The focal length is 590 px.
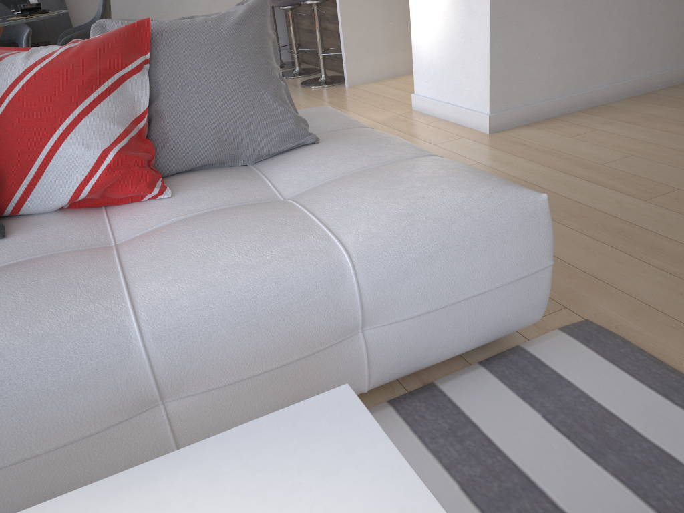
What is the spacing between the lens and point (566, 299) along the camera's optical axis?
1657 millimetres

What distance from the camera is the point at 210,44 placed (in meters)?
1.60

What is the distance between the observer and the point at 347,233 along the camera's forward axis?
1.22 meters

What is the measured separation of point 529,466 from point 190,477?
745 millimetres

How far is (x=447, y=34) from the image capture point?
321 cm

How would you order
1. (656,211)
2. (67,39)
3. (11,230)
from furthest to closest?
(67,39) > (656,211) > (11,230)

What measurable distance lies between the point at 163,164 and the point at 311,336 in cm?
72

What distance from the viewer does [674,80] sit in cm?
353

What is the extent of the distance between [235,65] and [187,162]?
0.29 m

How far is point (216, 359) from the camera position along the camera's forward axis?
1.09 m

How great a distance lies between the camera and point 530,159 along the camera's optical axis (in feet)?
8.82

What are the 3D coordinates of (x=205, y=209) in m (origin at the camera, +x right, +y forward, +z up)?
(-0.33, 1.42, 0.11)

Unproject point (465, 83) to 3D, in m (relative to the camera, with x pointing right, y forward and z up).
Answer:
(0.67, 3.19, 0.93)

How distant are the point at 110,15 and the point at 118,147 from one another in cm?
349

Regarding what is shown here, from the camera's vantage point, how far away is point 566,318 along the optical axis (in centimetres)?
158

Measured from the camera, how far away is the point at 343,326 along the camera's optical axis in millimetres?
1187

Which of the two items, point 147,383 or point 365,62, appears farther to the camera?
point 365,62

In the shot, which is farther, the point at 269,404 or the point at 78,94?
the point at 78,94

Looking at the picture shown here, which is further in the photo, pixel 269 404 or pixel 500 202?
pixel 500 202

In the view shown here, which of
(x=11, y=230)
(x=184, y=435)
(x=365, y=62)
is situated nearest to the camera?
(x=184, y=435)

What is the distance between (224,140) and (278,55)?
1.11ft

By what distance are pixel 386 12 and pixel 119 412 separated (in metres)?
4.11

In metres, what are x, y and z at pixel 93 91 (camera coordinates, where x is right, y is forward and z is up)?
(-0.61, 1.44, 0.40)
